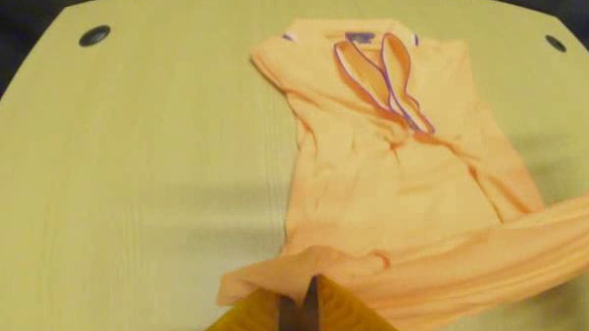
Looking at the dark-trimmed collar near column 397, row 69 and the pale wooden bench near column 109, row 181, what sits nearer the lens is the pale wooden bench.
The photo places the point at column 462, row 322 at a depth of 0.220 metres.
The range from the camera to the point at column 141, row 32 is 0.408 metres.
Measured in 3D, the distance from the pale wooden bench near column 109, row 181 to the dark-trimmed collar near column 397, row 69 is 0.348 metres.
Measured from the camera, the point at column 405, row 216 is 0.272 metres away.
